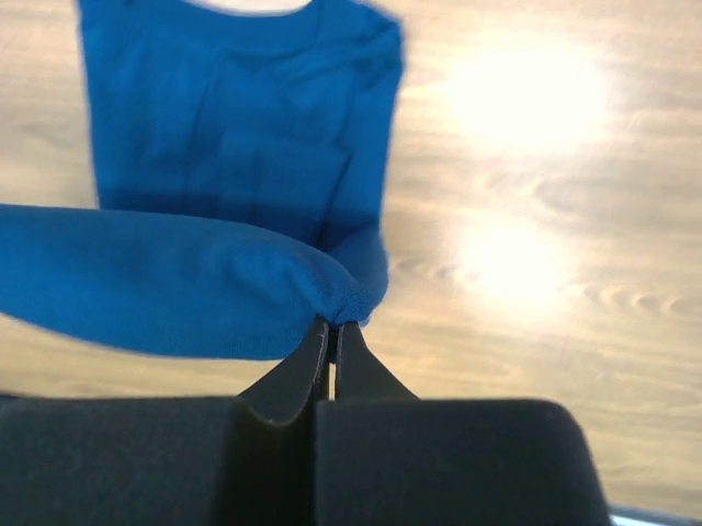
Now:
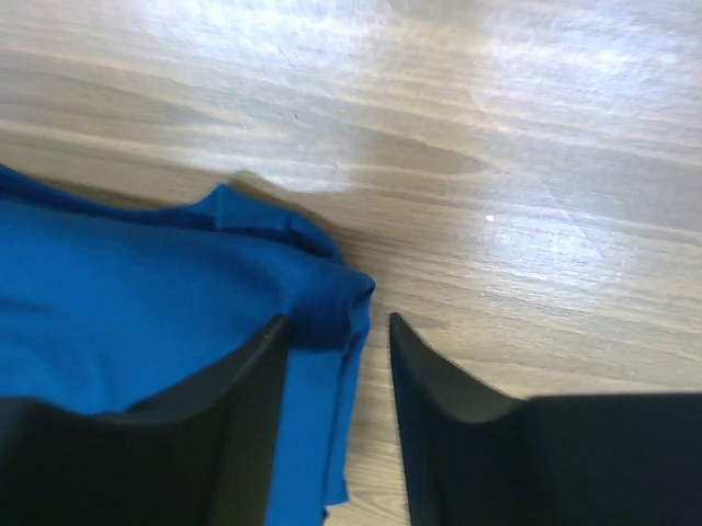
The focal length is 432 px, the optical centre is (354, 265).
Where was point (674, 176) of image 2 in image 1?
out of view
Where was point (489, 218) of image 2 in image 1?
out of view
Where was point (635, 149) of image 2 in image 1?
out of view
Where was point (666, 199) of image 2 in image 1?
out of view
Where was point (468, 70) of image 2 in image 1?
out of view
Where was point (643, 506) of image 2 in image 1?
on the gripper
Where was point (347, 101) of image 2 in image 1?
out of view
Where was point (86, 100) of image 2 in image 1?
out of view
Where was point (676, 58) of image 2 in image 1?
out of view
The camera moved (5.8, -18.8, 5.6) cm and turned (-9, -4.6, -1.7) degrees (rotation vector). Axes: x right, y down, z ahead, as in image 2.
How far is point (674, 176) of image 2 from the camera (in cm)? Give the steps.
Same point in image 1: out of view, so can't triangulate
Depth by eye ~ 14.9 cm
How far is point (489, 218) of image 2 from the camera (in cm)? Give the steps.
Same point in image 1: out of view, so can't triangulate
Depth by eye ~ 16.8 cm
